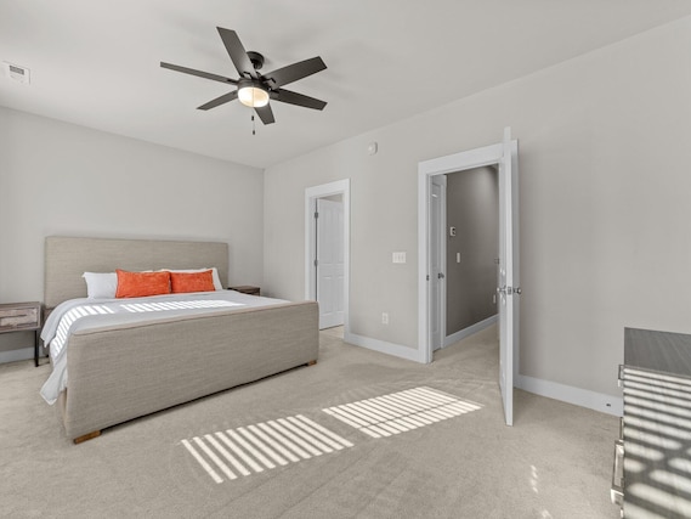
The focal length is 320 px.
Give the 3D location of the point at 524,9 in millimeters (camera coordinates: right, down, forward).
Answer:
(1106, -1561, 2080)

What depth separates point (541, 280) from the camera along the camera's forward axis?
2790 millimetres

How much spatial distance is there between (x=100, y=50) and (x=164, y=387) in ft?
8.31

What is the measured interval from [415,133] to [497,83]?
88 centimetres

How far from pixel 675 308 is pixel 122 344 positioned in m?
3.66

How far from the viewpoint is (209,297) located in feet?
12.2

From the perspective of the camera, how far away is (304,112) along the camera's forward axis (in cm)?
340

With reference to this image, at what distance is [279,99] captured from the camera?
2.53m

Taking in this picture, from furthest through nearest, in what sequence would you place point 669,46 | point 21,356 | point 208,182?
point 208,182 > point 21,356 > point 669,46

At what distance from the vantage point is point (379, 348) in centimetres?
392

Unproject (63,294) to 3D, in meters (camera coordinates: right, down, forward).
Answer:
(-3.20, 0.40, 3.50)

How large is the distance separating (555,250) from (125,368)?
3.31m

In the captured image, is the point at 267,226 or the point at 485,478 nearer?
the point at 485,478

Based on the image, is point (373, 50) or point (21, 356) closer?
point (373, 50)

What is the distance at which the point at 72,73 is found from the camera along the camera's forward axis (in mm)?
2619

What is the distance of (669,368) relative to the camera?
1.14m

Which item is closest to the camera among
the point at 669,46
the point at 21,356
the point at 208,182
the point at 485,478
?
the point at 485,478

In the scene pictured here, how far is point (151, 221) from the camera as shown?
4.26 meters

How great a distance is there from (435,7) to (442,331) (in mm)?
3276

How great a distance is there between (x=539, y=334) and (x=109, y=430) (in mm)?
3288

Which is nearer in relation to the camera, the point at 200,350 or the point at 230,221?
the point at 200,350

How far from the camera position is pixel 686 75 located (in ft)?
7.35

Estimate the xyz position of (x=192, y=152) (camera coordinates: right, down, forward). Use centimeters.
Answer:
(-227, -158, 465)
